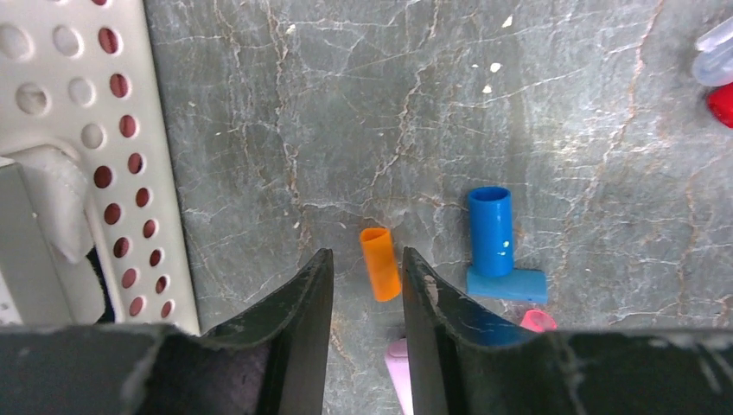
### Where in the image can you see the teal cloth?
Not found

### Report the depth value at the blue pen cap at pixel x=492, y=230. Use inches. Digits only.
5.3

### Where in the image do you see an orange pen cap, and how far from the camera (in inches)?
x=381, y=264, 6.1 inches

